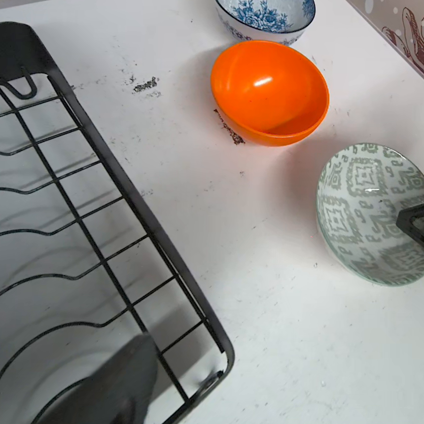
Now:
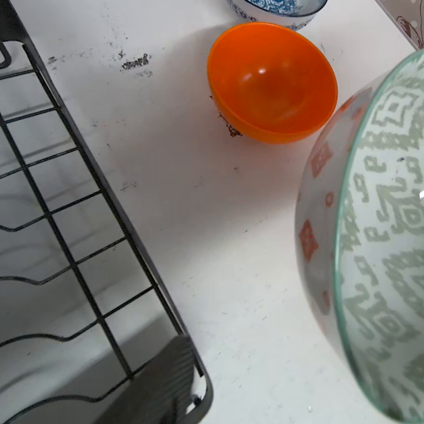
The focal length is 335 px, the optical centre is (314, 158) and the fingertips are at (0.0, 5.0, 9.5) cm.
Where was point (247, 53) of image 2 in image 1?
[245, 69]
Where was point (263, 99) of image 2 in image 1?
[262, 108]
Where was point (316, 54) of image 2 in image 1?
[308, 65]
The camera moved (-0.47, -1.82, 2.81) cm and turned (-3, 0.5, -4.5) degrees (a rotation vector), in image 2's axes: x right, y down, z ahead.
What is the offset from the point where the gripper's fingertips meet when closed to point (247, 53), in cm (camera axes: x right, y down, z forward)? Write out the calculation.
In image 1: (245, 69)
Lens distortion: small
Corrected for the turn = (245, 69) rotated by (3, -0.5, 4.5) degrees = (249, 44)
Shift in y = 44 - 53 = -9 px, too small to triangulate
Estimated depth ≈ 30.5 cm
Right of the camera ≈ -6.1 cm
Down from the camera ≈ -8.9 cm
Offset = (right, down, depth) - fingertips = (-6.1, -8.9, 30.5) - (0.0, 5.0, 9.5) = (-6.1, -13.9, 21.0) cm
Is that point where the fingertips would close? no
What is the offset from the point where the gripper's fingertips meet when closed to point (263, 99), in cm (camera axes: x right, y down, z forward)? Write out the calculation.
In image 1: (262, 108)
Lens distortion: small
Corrected for the turn = (262, 108) rotated by (3, -0.5, 4.5) degrees = (263, 86)
Shift in y = 86 - 99 = -13 px
Pixels from centre = 86 - 158 = -72 px
Depth = (focal length * move down - pixels from centre * move ahead) / shift = (335 * (-1.82) - (-72) * 2.81) / (-13) = (-609.7 - (-202.32)) / (-13) = -407.38 / (-13) = 31.3 cm
Right of the camera ≈ -4.8 cm
Down from the camera ≈ -5.2 cm
Offset = (right, down, depth) - fingertips = (-4.8, -5.2, 31.3) - (0.0, 5.0, 9.5) = (-4.8, -10.2, 21.8) cm
Is that point where the fingertips would close? no
